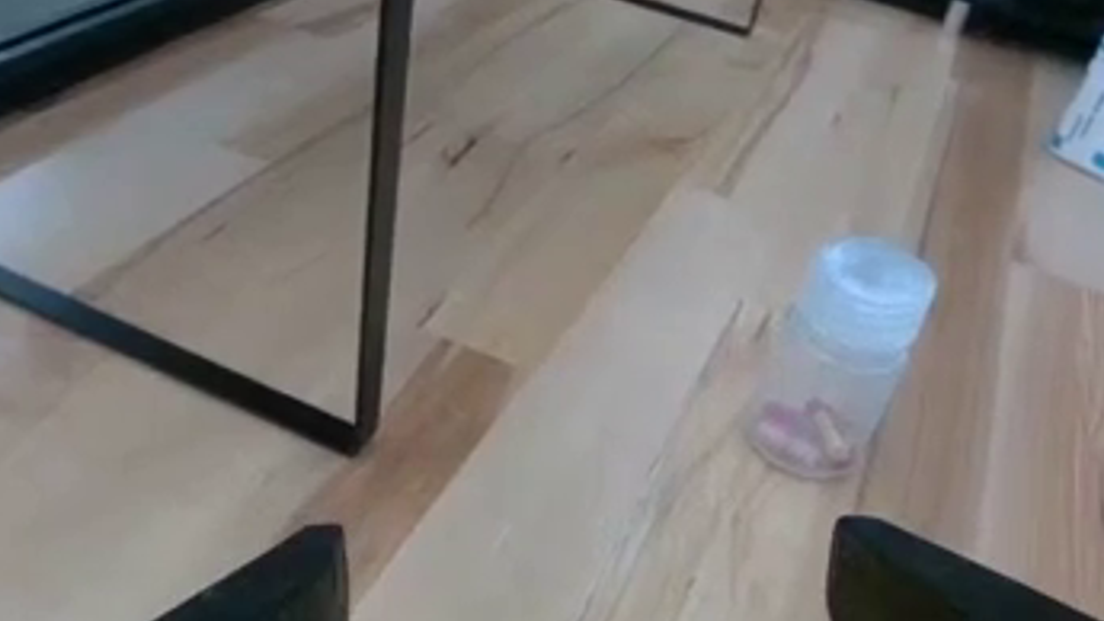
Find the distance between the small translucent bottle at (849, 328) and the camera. about 26.4 centimeters
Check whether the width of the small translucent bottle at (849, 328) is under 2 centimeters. no
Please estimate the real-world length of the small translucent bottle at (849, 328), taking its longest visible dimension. about 6.8 centimeters
